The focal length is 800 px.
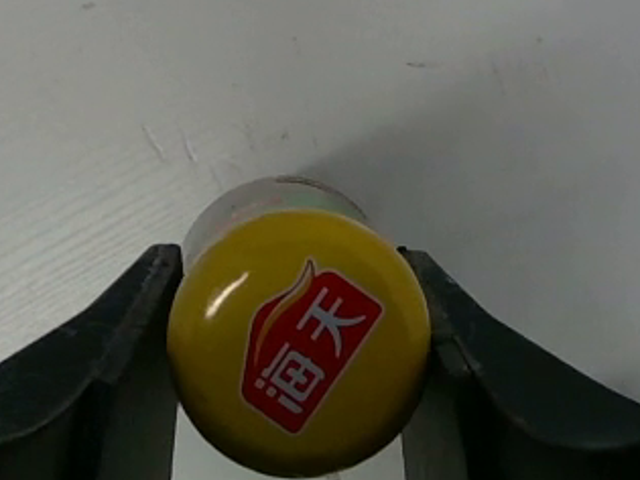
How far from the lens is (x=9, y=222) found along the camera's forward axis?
0.911ft

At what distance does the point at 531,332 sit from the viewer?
0.971 ft

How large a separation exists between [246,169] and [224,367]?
0.191 m

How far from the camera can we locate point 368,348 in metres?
0.100

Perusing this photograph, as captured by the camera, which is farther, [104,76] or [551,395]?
[104,76]

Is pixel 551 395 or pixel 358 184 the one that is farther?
pixel 358 184

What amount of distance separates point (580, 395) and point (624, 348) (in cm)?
23.5

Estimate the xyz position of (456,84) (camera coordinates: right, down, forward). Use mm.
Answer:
(50, -57, 292)

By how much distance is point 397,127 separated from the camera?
11.42 inches

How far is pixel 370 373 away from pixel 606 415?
0.033 meters

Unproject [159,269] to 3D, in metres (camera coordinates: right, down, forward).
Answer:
(-0.026, 0.005, 0.129)

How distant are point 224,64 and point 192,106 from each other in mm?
19

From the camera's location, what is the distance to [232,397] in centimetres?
9.9

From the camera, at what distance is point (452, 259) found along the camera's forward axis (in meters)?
0.293

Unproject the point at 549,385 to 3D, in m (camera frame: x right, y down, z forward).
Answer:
(0.023, 0.015, 0.085)

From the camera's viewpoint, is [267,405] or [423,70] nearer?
[267,405]

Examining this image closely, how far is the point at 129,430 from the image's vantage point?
10.4cm

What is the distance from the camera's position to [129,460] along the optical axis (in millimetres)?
104

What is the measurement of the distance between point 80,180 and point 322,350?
20.2cm

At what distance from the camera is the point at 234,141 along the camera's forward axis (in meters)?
0.285
